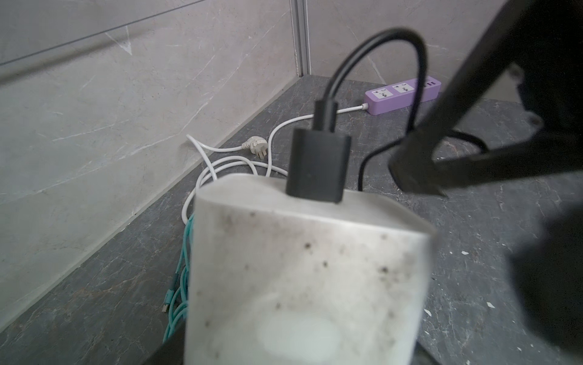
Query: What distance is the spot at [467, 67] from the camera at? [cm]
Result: 7.0
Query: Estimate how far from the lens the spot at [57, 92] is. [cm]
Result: 25.8
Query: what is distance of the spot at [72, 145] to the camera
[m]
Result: 0.283
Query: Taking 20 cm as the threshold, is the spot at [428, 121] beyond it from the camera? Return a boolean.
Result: false
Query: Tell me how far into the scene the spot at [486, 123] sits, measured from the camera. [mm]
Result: 383
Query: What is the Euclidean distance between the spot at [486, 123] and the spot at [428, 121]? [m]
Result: 0.447
